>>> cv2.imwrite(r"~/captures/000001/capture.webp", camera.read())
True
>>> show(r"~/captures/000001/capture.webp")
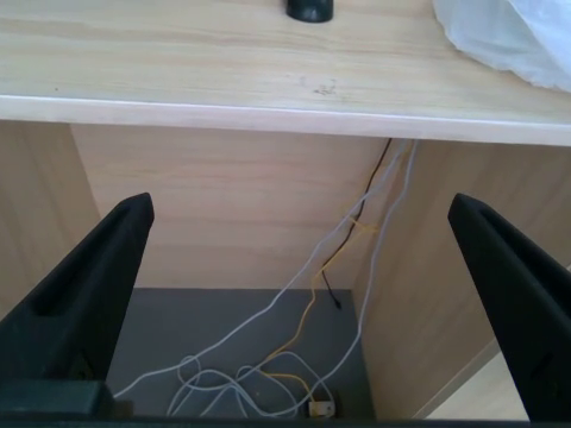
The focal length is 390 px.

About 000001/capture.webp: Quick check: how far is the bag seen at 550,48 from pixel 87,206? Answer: Close to 36.2 inches.
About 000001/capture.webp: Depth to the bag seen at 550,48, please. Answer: The depth is 11.8 inches.
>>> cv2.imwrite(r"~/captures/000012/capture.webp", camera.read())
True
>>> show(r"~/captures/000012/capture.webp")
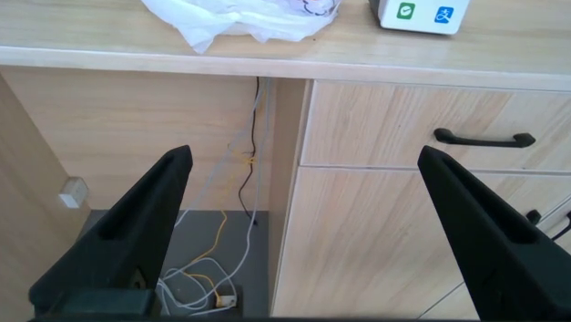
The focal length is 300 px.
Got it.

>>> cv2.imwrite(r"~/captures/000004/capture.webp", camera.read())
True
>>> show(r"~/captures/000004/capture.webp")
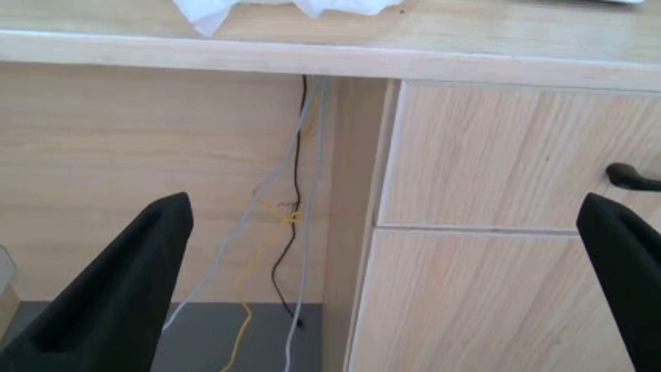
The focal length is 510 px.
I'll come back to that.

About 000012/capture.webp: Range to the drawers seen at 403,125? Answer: About 14.2 inches.
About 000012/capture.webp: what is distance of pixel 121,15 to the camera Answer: Estimated at 13.5 inches.
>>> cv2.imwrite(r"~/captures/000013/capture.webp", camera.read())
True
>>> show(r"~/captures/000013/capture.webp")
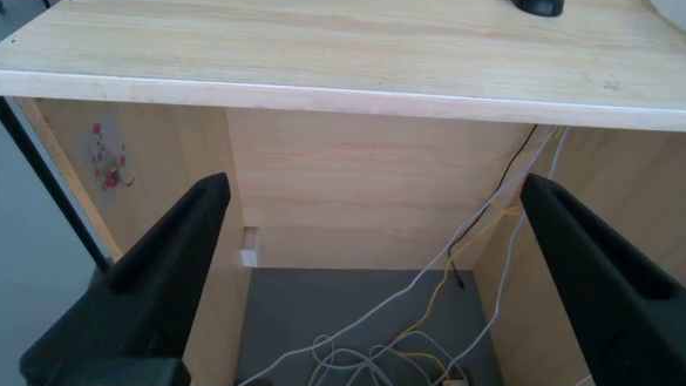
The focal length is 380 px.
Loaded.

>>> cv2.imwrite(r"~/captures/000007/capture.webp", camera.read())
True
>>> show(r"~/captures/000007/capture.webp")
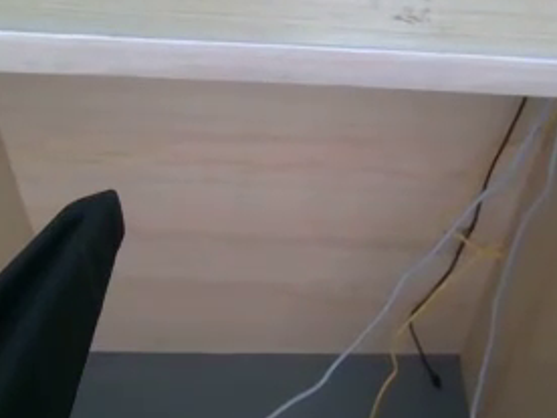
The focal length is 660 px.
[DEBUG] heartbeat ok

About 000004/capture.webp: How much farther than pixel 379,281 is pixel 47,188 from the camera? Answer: It's 22.2 inches farther away.
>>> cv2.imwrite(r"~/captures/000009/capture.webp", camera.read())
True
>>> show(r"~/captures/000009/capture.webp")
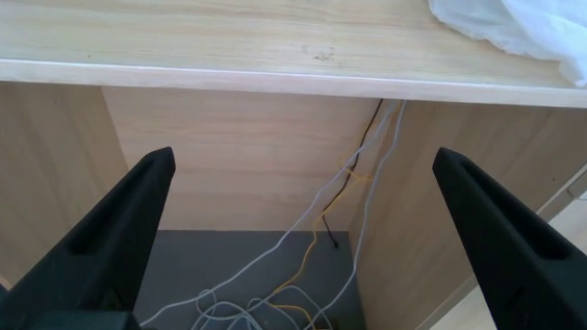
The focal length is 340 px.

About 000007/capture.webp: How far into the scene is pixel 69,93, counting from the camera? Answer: Around 34.6 inches.
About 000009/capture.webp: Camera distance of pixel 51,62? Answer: It's roughly 9.7 inches from the lens.
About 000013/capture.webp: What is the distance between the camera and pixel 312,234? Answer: Around 44.8 inches.
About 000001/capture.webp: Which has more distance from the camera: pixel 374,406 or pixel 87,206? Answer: Pixel 374,406 sits farther back.
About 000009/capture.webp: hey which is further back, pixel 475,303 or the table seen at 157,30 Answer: Pixel 475,303 is deeper.
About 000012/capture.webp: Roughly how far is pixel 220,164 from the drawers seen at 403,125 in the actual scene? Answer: Roughly 31.8 inches.
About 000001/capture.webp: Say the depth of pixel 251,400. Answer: I'd estimate 41.2 inches.
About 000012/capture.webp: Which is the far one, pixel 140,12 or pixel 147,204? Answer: Pixel 140,12 is more distant.
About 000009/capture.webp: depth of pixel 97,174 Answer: Maybe 31.7 inches.
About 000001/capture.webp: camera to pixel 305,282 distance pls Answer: Maybe 49.4 inches.
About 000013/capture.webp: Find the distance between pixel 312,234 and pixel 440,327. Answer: My estimate is 18.9 inches.
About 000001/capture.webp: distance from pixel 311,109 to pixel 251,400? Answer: approx 38.2 inches
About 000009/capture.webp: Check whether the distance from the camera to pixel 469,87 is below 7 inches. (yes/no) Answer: no
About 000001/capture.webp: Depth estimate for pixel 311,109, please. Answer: Looks like 10.8 inches.
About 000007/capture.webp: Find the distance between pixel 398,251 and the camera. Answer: Somewhere near 42.0 inches.
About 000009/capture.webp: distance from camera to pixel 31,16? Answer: 11.9 inches from the camera.
